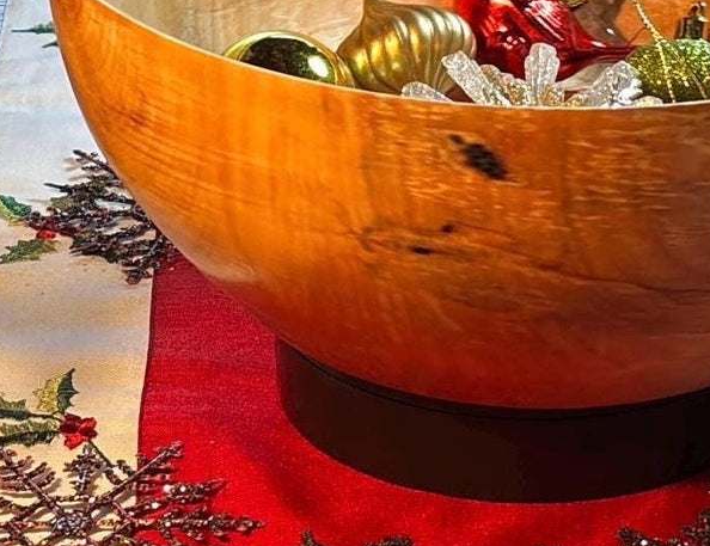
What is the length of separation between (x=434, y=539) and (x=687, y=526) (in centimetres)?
7

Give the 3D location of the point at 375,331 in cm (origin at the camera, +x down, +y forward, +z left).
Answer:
(1, 51, -1)

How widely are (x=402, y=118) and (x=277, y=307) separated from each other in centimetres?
8

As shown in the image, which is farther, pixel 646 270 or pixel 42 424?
pixel 42 424

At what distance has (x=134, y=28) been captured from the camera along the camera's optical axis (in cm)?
51

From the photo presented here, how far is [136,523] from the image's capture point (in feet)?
1.89

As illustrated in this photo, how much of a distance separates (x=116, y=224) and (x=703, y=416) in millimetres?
249

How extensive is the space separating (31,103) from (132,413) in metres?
0.23

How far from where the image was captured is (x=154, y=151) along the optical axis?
0.52 m

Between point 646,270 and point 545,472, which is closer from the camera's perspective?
point 646,270

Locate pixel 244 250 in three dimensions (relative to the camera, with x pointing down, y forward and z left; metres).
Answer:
(-0.01, 0.51, 0.03)

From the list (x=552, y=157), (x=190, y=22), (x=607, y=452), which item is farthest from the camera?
(x=190, y=22)

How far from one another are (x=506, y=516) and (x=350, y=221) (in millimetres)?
126

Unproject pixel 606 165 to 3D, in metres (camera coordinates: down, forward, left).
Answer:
(-0.02, 0.46, -0.06)

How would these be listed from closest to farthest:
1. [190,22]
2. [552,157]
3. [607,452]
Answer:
1. [552,157]
2. [607,452]
3. [190,22]

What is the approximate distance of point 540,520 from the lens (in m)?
0.57

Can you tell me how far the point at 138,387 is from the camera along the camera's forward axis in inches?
25.2

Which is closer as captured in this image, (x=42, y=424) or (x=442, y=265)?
(x=442, y=265)

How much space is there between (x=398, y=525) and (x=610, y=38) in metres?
0.24

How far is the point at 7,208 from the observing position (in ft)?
2.44

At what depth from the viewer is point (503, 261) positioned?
0.48 metres

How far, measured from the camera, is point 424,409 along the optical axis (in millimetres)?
567

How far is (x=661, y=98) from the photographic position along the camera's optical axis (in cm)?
64
